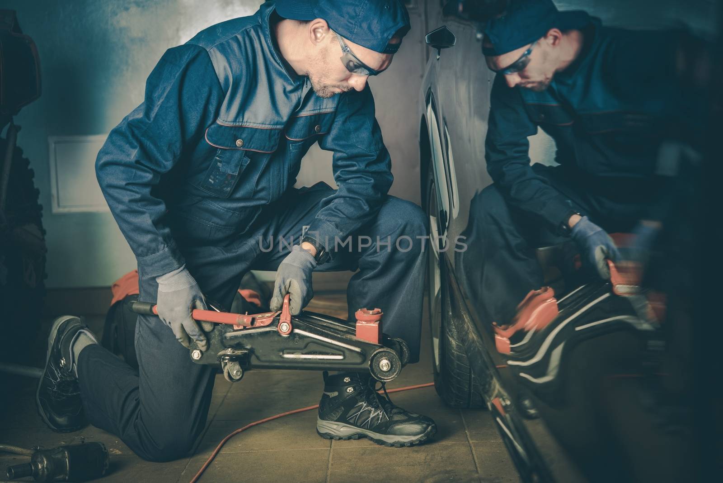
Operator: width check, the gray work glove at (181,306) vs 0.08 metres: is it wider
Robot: Yes
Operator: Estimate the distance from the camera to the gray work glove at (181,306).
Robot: About 2.36 metres
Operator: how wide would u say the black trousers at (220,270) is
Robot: About 0.48 metres
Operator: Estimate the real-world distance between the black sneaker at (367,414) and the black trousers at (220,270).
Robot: About 0.53 metres
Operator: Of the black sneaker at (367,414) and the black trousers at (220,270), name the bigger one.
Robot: The black trousers
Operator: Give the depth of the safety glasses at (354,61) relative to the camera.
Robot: About 2.35 metres
